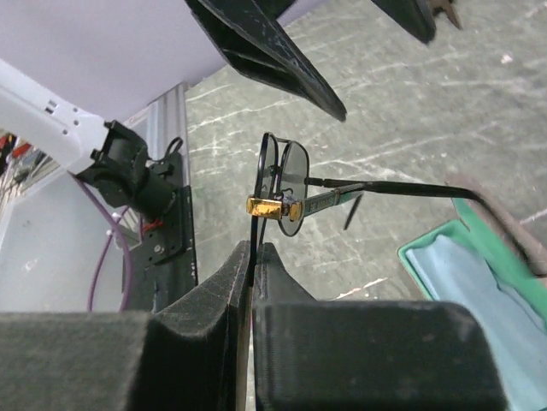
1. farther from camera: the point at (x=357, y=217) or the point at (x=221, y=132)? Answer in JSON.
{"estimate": "point at (x=221, y=132)"}
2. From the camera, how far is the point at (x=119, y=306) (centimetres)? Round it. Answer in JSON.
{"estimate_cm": 51}
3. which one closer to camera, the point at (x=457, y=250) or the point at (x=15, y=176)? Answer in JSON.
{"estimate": "point at (x=457, y=250)"}
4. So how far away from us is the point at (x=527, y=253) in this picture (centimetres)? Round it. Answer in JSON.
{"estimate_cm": 23}
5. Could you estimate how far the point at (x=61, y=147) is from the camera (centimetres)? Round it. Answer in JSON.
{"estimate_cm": 42}
